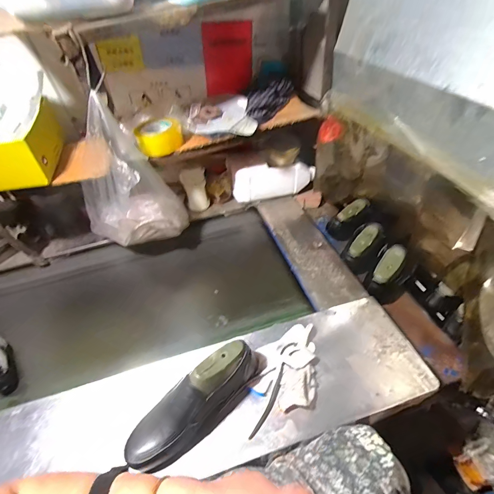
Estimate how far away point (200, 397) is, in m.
0.49
